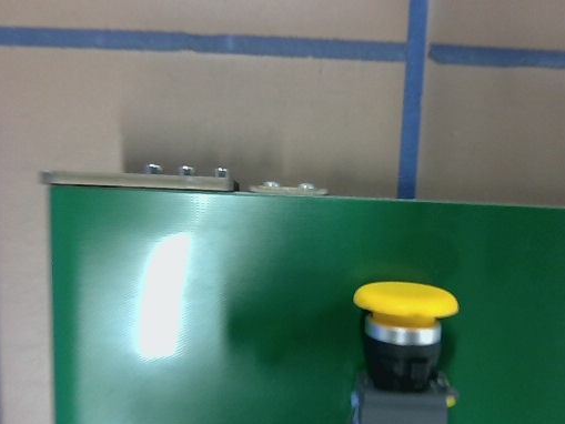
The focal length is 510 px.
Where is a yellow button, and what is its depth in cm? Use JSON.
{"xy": [400, 304], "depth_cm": 20.9}
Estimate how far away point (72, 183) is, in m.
0.213
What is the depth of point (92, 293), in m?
0.217
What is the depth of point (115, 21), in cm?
27.3
